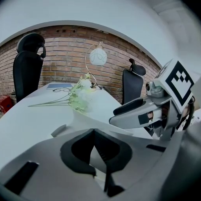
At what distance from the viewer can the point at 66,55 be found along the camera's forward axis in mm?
509

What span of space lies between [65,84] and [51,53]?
0.435 m

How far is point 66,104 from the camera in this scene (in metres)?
0.252

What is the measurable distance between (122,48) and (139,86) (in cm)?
59.4

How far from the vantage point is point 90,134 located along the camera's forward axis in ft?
0.292

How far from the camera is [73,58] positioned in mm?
548

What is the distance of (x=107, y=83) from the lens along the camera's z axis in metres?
0.821

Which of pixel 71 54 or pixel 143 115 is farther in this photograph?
pixel 71 54

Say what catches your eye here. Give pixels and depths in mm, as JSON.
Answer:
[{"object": "pale case", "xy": [58, 131], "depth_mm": 125}]

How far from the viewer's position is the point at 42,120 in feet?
0.452

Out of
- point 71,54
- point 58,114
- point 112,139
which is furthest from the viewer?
point 71,54

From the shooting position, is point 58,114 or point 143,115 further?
point 58,114

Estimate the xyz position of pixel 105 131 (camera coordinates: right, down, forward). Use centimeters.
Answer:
(0.9, 5.4, 9.8)

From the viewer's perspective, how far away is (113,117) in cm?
12.7

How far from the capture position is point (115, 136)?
0.257 ft

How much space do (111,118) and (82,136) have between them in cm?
7.6

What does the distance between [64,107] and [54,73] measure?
60.4 centimetres

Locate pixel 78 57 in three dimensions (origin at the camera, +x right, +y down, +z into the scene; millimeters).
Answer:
(-243, -492, 563)
